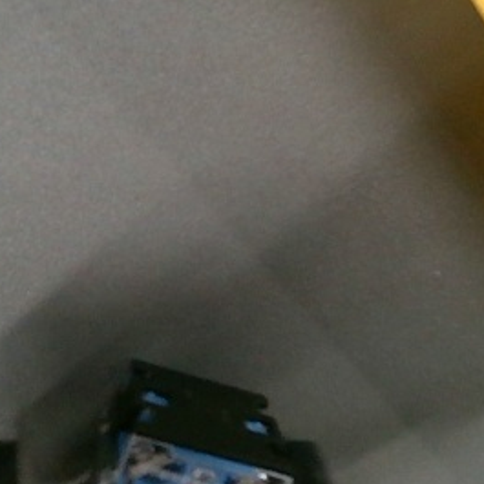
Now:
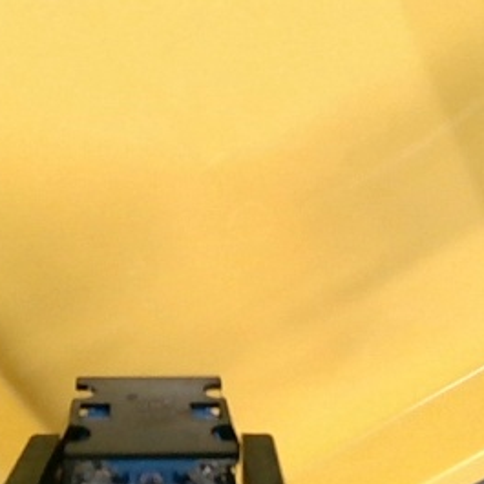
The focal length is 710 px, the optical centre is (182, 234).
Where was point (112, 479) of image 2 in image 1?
moved
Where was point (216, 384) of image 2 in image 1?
moved
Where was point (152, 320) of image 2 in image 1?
out of view
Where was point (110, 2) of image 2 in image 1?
out of view
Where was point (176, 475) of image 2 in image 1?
moved
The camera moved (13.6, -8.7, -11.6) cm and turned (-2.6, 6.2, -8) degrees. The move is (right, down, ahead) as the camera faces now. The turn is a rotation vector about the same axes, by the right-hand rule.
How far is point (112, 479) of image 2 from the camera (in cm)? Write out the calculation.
Same point in image 1: it moved, so can't triangulate
Depth ≈ 13.6 cm
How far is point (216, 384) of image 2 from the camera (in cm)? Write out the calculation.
Same point in image 1: it moved, so can't triangulate
Depth ≈ 17.0 cm
